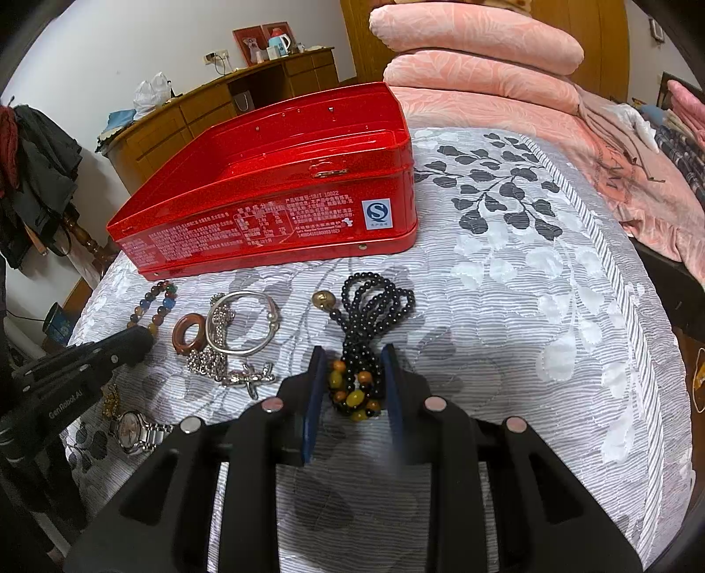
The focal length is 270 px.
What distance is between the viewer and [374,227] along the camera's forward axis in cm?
14.9

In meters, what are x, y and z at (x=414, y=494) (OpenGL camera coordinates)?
(0.024, -0.081, -0.083)

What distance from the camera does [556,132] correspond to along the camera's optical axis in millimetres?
421

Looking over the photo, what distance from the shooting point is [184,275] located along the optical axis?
19.1cm

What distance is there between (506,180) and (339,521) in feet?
0.862

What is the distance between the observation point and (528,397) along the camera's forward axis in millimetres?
96

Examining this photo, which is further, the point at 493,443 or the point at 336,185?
the point at 336,185

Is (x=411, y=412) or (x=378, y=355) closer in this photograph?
(x=411, y=412)

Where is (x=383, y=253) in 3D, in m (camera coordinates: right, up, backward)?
(0.018, 0.022, -0.164)

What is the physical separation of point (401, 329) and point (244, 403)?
0.290 feet

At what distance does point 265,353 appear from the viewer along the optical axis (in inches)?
5.40

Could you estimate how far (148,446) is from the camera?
4.01 inches

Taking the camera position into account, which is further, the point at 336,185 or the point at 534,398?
the point at 336,185

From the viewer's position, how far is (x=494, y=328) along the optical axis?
0.397 feet

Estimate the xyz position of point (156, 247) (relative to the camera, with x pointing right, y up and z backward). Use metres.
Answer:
(-0.151, 0.032, -0.165)

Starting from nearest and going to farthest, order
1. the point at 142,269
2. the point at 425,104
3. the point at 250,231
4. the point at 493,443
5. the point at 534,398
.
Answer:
the point at 493,443
the point at 534,398
the point at 250,231
the point at 142,269
the point at 425,104

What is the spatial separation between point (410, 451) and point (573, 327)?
115mm

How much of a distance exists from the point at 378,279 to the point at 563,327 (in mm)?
108

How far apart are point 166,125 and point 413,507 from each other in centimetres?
171.6

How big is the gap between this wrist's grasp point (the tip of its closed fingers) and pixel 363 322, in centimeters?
2.1

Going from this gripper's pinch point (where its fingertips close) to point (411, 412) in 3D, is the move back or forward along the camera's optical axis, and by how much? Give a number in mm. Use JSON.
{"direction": "back", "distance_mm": 56}

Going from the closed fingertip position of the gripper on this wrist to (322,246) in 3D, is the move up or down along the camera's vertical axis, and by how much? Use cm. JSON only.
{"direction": "up", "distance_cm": 6.2}

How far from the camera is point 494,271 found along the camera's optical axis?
142 millimetres

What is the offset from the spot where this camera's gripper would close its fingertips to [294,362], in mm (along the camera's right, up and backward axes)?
(-31, 0, -2)

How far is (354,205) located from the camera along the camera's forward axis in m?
0.139

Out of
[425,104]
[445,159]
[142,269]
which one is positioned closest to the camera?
[142,269]

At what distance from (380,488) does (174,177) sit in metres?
0.333
